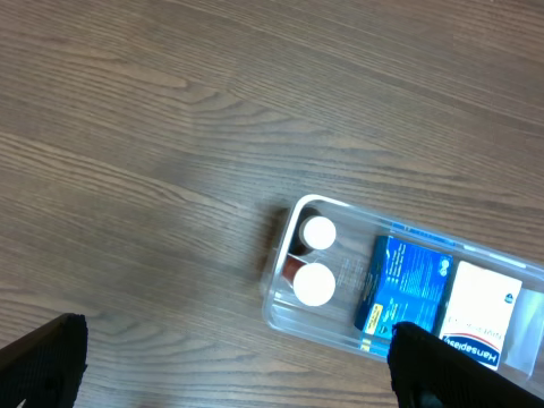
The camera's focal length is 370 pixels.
how much left or right till im lined up with the blue box at <408, 277> 19.2 cm to the right
How far past the fingertips, in the pointing direction, is the blue box at <408, 277>? approx. 26.6 cm
